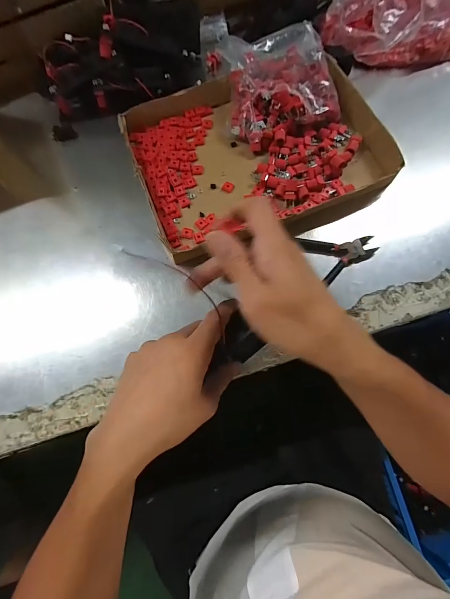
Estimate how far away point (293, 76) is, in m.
0.377
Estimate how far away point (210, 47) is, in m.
0.465
